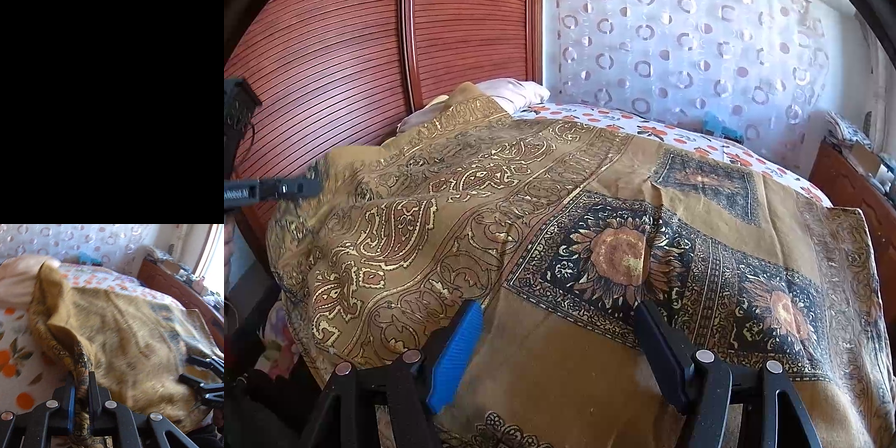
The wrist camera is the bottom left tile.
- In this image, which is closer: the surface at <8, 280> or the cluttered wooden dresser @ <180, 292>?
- The surface at <8, 280>.
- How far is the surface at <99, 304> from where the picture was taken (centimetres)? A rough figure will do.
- Around 29cm.
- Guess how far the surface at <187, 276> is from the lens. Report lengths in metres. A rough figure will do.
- Around 1.80m.
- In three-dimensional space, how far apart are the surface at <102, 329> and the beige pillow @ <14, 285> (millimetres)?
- Around 185mm.
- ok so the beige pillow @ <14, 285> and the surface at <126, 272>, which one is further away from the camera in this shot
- The surface at <126, 272>.
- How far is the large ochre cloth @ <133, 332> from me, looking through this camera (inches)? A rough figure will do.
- Around 10in.
